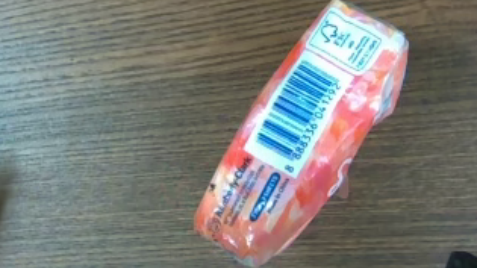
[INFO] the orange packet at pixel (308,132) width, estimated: 3 centimetres
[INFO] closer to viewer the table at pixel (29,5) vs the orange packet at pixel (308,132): the orange packet
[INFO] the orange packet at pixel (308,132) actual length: 7 centimetres
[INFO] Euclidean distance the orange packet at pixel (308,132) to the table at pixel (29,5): 13 centimetres
